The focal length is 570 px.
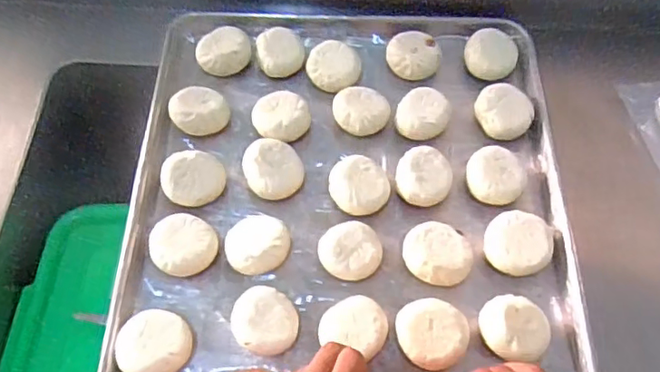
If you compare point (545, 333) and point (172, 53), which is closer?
point (545, 333)

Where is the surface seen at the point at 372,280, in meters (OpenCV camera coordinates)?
(0.039, 0.087, 0.518)

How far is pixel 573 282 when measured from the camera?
497 mm

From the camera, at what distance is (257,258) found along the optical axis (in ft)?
1.621

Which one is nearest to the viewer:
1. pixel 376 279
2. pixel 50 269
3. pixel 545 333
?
pixel 545 333

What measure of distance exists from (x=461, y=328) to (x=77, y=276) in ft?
1.254

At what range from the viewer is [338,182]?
52.9 cm

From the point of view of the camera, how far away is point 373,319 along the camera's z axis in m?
0.472

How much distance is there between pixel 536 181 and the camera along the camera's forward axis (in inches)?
22.00

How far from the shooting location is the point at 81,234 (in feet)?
1.949

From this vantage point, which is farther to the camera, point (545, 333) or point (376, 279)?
point (376, 279)

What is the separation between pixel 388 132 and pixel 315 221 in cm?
12.4

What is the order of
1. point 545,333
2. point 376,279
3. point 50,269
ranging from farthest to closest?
point 50,269 → point 376,279 → point 545,333

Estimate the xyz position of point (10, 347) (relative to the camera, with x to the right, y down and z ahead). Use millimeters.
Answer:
(-305, 155, 543)

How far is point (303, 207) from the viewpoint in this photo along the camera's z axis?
0.565 m

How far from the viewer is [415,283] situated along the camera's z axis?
0.514m

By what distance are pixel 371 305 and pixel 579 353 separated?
0.176 metres

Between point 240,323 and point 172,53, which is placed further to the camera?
point 172,53

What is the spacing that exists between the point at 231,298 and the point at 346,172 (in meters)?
0.155

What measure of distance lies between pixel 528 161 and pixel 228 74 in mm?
326

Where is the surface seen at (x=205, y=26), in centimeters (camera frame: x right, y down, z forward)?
(-15.0, -19.1, 68.2)

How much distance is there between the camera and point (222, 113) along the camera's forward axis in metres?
0.581

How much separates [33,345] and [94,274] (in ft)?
0.278
